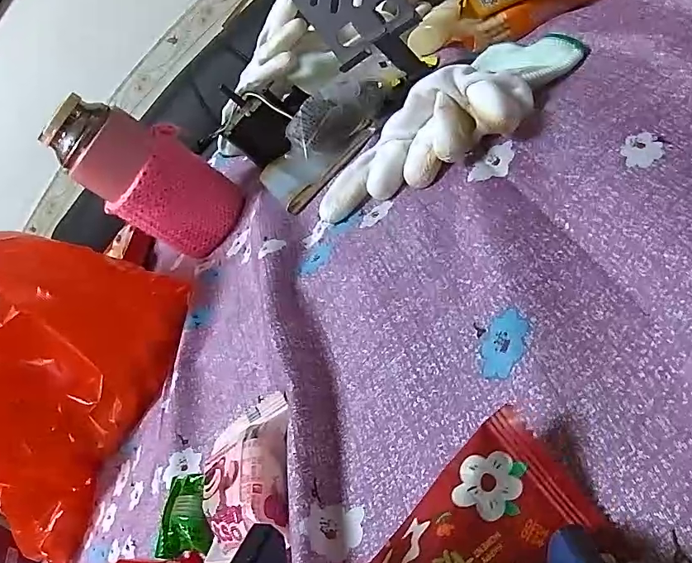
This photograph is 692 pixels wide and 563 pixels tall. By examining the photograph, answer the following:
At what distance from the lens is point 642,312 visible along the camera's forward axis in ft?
0.431

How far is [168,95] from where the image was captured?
144.6 centimetres

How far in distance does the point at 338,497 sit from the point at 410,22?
10.48 inches

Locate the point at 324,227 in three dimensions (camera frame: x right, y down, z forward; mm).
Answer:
(-12, -31, 296)

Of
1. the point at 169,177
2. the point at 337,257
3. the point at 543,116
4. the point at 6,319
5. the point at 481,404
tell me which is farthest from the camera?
the point at 169,177

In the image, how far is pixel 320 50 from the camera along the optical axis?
15.55 inches

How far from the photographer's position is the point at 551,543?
0.317 ft

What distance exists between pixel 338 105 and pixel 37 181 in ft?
5.729

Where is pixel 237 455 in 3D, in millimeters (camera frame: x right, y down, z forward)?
(-46, 68, 195)

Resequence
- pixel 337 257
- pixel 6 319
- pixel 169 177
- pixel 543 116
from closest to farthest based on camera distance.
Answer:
pixel 543 116
pixel 337 257
pixel 6 319
pixel 169 177

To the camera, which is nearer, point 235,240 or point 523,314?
point 523,314

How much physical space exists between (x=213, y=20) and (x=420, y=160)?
4.831 ft

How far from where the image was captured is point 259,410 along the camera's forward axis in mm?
214

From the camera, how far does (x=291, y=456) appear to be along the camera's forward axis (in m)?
0.187

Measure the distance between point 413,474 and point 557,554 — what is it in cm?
6.9

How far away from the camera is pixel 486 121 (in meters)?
0.217

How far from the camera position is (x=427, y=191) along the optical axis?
0.244 m

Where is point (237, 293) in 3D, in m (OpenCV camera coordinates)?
(-0.072, 0.006, 0.335)

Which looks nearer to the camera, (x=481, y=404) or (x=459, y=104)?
(x=481, y=404)

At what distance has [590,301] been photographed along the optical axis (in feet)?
0.481

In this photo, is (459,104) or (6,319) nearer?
(459,104)

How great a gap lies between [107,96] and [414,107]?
63.57 inches

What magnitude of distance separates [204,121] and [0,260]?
3.791ft
